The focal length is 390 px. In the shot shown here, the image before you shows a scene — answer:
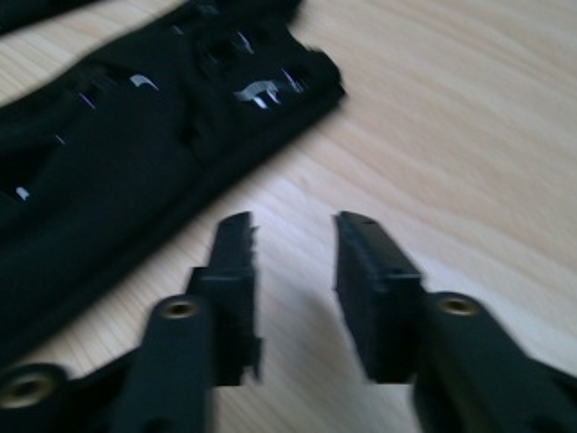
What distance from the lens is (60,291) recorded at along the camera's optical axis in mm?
107

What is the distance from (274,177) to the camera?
144mm

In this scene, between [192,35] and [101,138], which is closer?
[101,138]

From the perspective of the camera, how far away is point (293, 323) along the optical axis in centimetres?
11.8

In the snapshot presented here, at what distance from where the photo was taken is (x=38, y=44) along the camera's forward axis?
0.177 m

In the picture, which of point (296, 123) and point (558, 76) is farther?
point (558, 76)

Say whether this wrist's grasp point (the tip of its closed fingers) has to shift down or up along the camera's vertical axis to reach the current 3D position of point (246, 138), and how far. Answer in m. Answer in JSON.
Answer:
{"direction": "up", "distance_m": 0.035}

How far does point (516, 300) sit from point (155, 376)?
0.378ft

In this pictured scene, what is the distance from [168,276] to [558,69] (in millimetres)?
190

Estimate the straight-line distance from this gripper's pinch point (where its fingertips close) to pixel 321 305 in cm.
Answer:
2.4

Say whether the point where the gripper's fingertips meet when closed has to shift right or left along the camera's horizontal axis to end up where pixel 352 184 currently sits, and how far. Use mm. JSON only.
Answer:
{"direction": "right", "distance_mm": 22}

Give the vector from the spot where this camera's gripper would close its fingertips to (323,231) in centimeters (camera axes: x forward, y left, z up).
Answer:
(2.2, -1.0, 0.1)

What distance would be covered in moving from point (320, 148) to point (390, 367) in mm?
95

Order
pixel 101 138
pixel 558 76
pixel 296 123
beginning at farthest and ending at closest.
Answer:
1. pixel 558 76
2. pixel 296 123
3. pixel 101 138

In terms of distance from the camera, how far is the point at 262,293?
0.122 metres

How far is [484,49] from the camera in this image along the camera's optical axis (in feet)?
0.620

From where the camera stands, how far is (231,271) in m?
0.072

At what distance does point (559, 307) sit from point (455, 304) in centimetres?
7.8

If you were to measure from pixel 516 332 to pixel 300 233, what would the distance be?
0.233 ft

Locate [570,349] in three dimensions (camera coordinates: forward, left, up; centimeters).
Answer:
(11.9, -8.2, -3.9)

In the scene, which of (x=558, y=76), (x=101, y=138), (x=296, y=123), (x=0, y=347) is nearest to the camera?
(x=0, y=347)

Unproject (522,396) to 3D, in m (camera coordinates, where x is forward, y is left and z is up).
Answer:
(0.050, -0.029, -0.022)

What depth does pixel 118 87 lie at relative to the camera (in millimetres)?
145

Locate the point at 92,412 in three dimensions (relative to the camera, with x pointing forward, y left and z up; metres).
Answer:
(0.058, 0.030, -0.030)

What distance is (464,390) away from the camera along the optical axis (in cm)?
5.4

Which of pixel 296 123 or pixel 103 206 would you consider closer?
pixel 103 206
